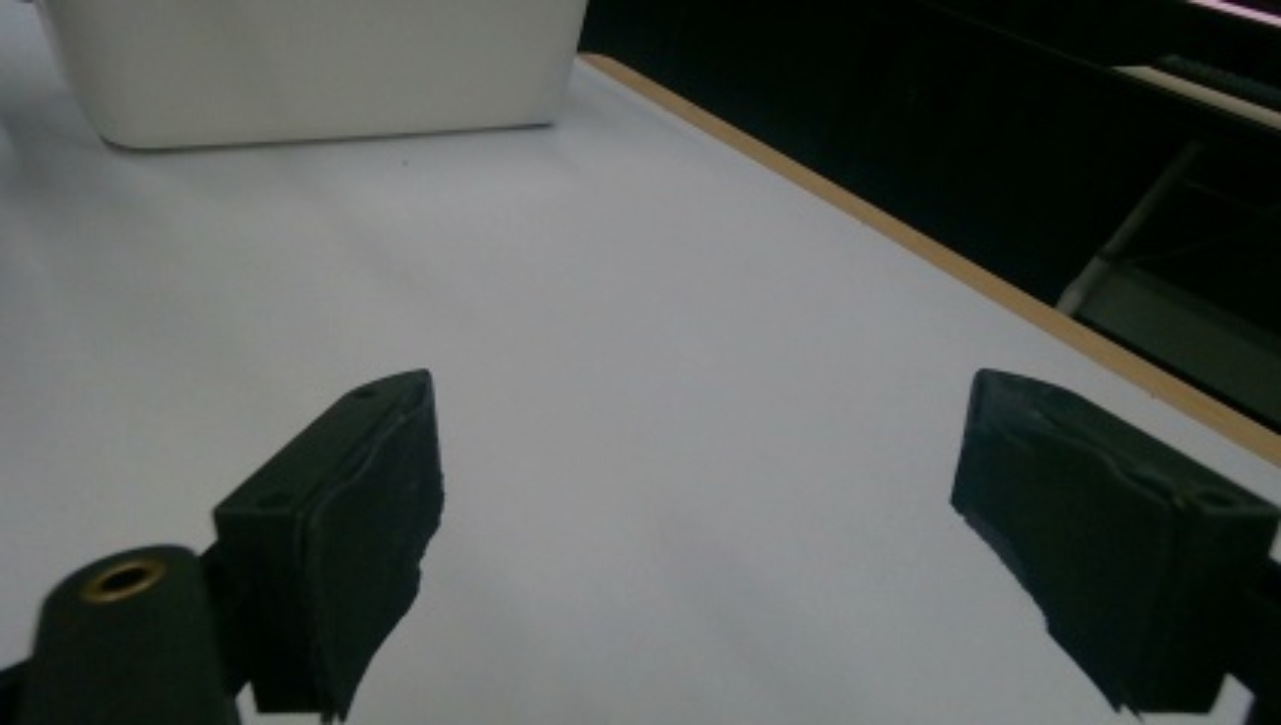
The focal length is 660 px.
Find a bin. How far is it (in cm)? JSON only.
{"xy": [318, 70], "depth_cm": 33.3}
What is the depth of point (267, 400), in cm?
21.6
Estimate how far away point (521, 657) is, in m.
0.17
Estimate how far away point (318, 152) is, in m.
0.35
